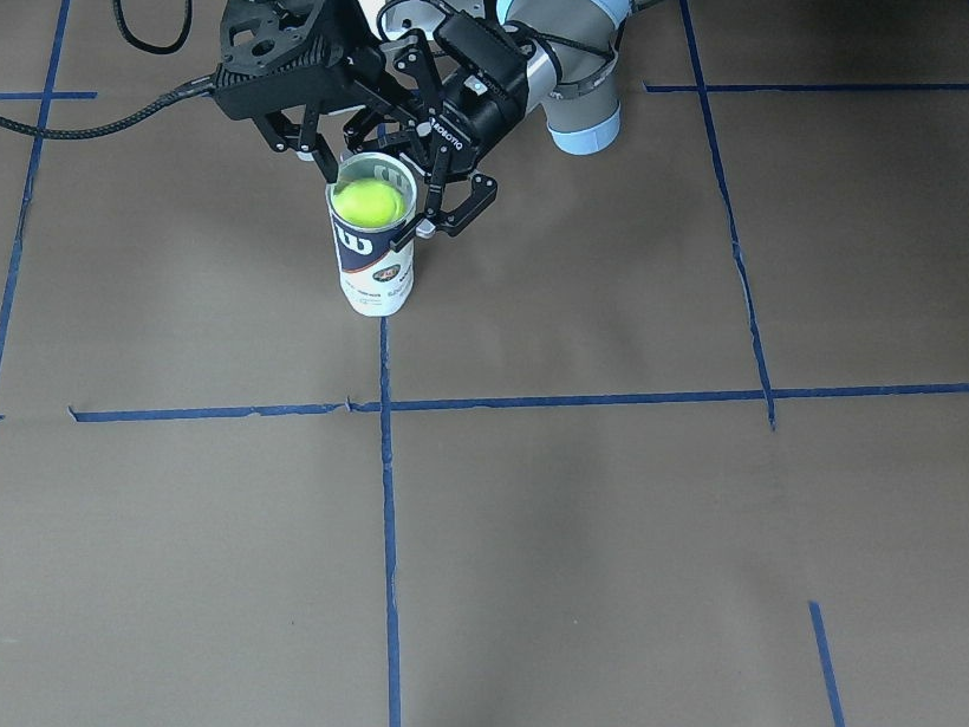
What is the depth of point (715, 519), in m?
0.81
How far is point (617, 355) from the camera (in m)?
0.87
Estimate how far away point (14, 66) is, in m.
0.98
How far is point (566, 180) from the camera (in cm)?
96.0
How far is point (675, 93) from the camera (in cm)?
101.6
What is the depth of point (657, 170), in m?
0.97
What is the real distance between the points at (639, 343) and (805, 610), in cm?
29.9
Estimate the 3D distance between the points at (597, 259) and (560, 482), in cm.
25.8
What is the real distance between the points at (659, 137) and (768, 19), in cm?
25.3
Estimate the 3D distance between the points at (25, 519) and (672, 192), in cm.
77.0
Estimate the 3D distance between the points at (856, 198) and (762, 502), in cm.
39.7
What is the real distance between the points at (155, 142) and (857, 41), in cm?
89.7
